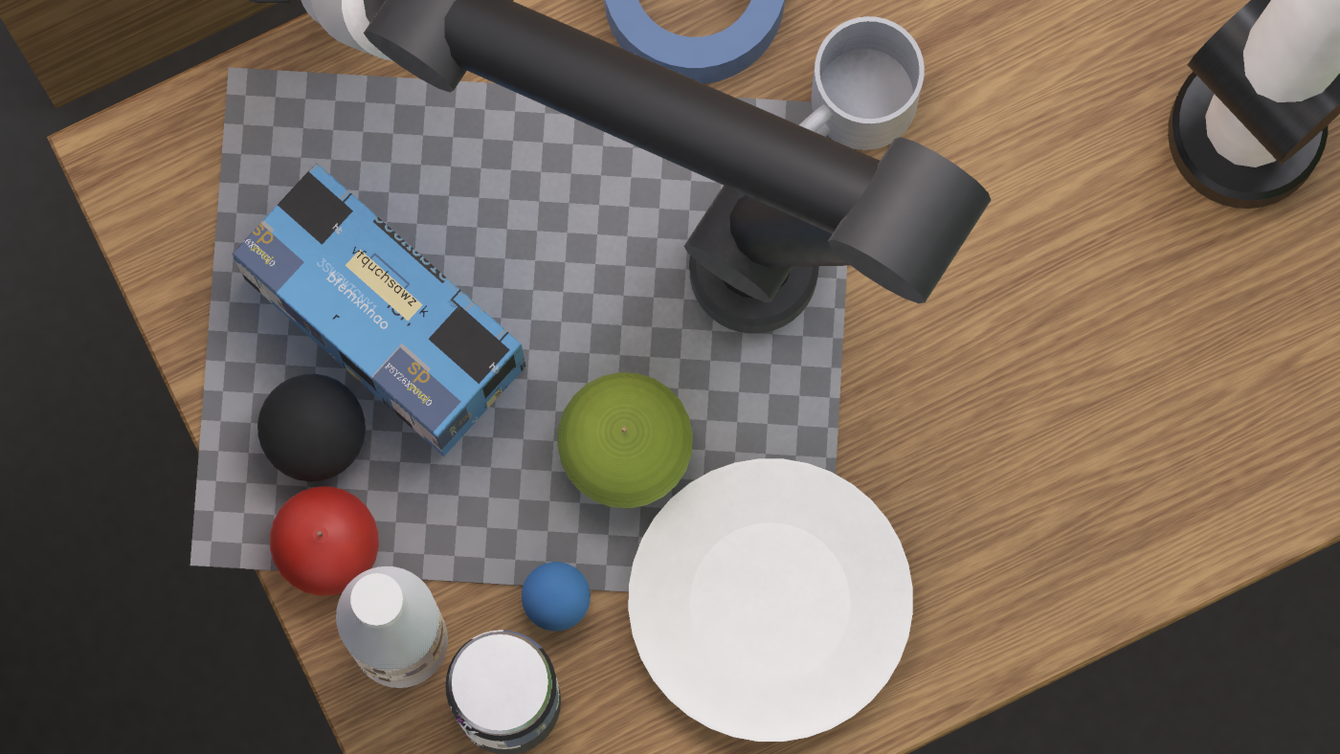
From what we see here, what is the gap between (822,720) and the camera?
294.5cm

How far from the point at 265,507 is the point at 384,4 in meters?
0.399

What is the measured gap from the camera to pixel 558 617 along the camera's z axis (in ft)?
9.634

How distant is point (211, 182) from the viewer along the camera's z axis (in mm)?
3020

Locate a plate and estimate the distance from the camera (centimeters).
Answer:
(770,600), 297.1 centimeters

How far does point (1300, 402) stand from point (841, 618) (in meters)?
0.319

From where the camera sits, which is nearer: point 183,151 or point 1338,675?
point 183,151

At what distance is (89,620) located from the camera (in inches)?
154.55

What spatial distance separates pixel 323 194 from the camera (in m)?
2.924

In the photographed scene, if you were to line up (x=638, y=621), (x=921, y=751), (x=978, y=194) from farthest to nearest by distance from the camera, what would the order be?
(x=921, y=751)
(x=638, y=621)
(x=978, y=194)

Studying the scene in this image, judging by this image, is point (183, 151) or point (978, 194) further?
point (183, 151)

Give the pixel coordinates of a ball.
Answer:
(555,596)

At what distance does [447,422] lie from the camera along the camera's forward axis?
2.902 metres

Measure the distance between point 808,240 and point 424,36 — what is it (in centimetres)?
24.8

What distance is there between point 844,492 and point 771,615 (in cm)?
8.9

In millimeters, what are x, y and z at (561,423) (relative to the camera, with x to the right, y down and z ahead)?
(-67, 29, 2942)

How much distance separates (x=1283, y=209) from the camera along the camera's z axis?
3.016m

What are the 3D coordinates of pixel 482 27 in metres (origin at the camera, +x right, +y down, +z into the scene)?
(-0.106, -0.198, 2.701)

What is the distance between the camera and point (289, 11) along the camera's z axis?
400.5 centimetres
